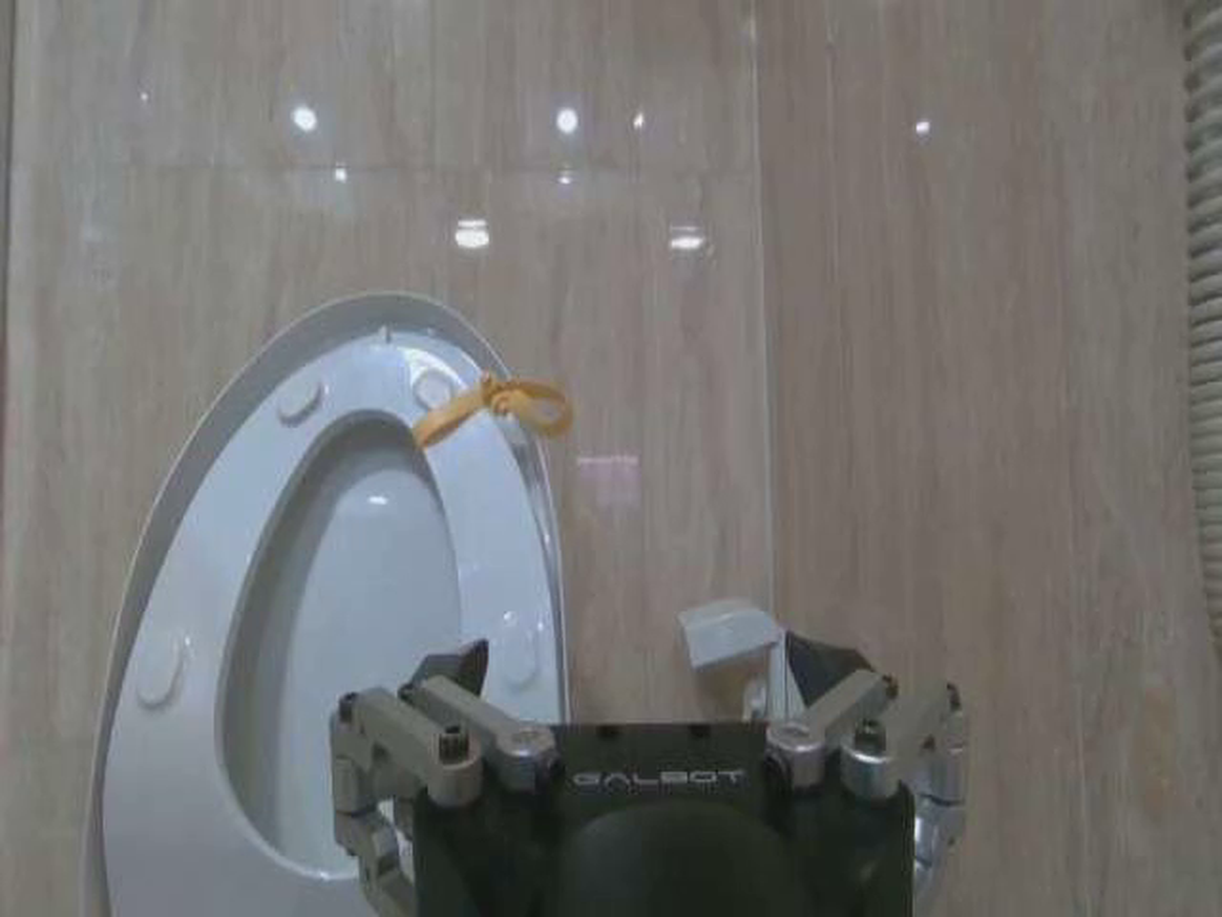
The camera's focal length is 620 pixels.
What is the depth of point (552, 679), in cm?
51.4
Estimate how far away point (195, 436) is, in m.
0.61
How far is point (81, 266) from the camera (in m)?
0.88
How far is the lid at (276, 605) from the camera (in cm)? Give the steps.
Actual size ≈ 40.5 cm
Opposite edges: (123, 605), (560, 605)
Size in the image = 560 - 123 = 437 px
Depth = focal length · actual size / size in the image = 620 · 40.5 / 437 = 57.5 cm
